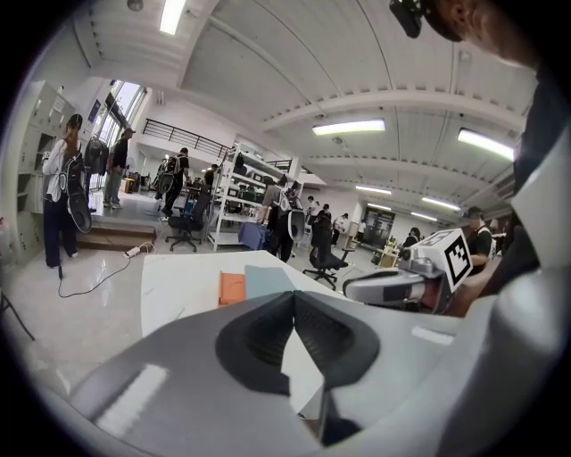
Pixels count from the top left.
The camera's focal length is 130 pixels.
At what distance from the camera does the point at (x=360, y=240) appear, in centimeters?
Approximately 552.1 centimeters.
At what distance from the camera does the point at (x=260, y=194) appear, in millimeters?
Approximately 2831 millimeters.
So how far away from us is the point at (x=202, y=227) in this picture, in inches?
Approximately 83.7 inches.
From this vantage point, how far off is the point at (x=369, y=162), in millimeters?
Approximately 2883 millimeters.
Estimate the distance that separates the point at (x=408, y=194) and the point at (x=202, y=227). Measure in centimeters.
Approximately 615.2 centimeters.
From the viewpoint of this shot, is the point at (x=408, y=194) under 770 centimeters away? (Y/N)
Y.
